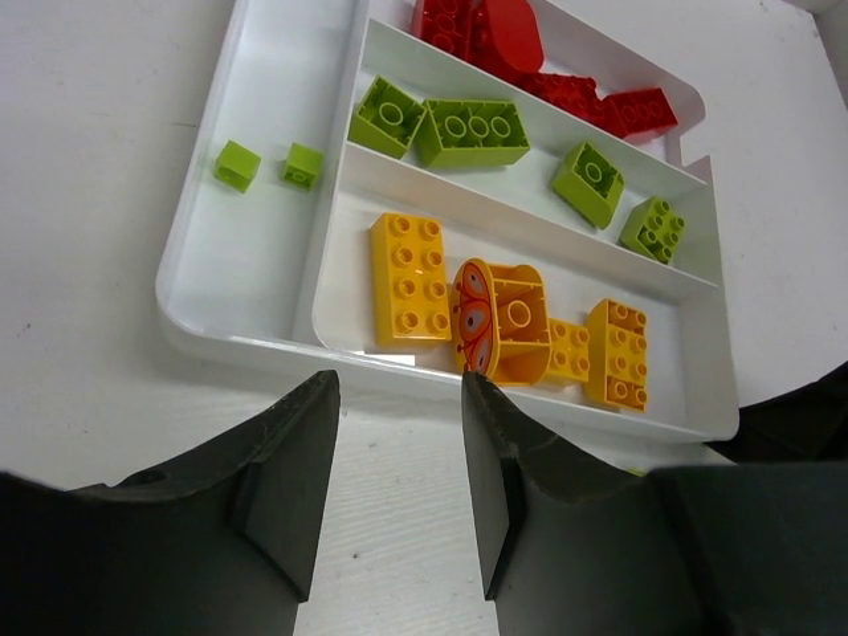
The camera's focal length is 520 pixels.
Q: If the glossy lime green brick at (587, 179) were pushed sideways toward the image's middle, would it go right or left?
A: left
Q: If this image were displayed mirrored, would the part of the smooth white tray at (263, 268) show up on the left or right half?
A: right
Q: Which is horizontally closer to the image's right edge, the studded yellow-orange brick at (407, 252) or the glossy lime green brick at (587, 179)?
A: the glossy lime green brick
